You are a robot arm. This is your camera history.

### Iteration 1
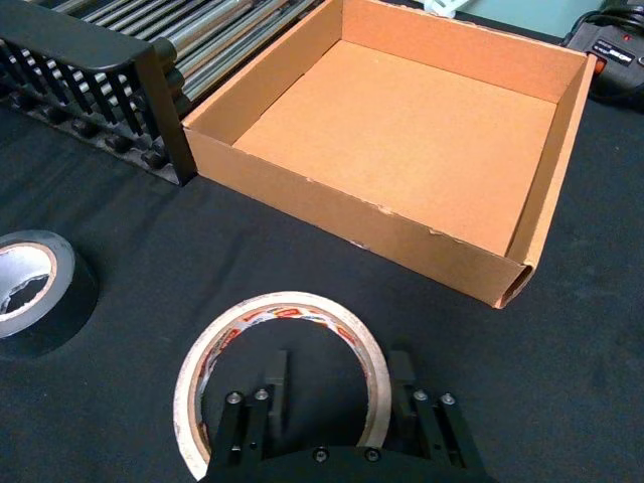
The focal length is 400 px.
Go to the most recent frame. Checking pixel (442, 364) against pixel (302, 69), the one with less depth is pixel (442, 364).

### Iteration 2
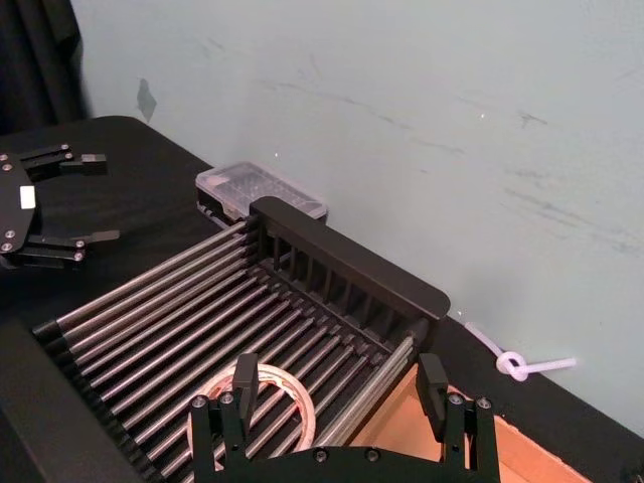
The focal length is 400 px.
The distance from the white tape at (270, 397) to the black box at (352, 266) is 12.8 cm.

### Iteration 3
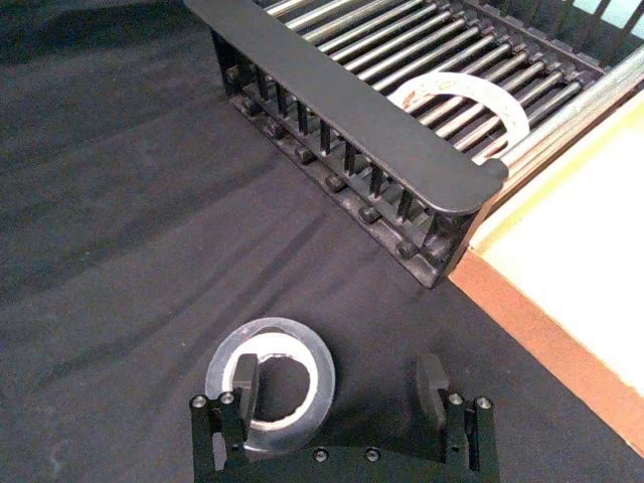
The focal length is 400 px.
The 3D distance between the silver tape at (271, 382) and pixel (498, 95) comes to 24.5 cm.
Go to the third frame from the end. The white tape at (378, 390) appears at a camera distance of 17.5 cm.
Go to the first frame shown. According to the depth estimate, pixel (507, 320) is 19.9 cm from the camera.
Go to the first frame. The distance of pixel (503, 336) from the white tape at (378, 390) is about 7.0 cm.
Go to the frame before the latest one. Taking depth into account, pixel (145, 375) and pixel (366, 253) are 21.7 cm apart.
